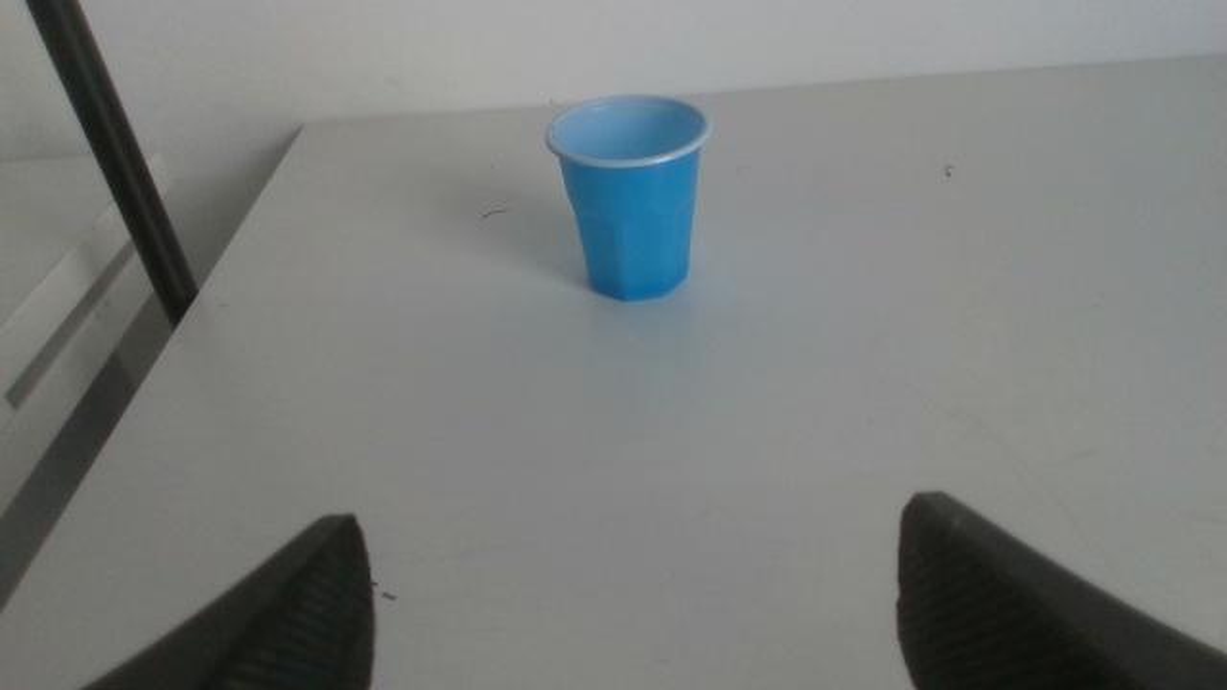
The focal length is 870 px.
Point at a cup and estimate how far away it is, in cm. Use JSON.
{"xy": [631, 198], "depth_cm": 36.4}
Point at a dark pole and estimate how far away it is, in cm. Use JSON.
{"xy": [115, 161], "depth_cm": 40.2}
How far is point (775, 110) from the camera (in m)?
0.591
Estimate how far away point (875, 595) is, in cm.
26.6
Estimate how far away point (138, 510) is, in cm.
32.0
